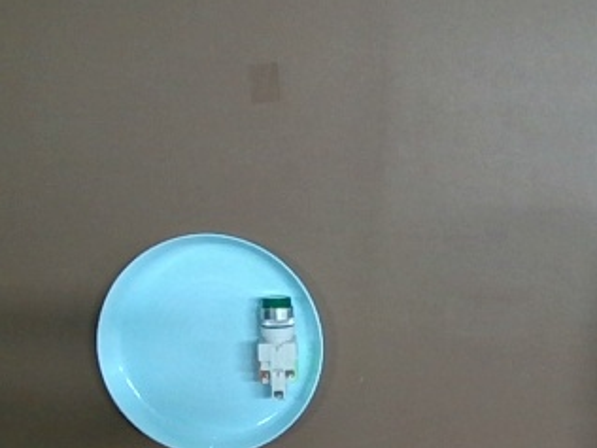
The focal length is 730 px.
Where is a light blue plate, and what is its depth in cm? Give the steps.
Position in the image: (176, 335)
Endpoints: (97, 344), (322, 344)
Size in pixels = 322 - 97 = 225 px
True size ~ 18.6 cm
Depth = focal length * true size / size in pixels = 730 * 18.6 / 225 = 60.3 cm
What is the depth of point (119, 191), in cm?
59.6
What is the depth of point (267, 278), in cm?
59.8
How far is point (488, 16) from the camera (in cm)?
57.0
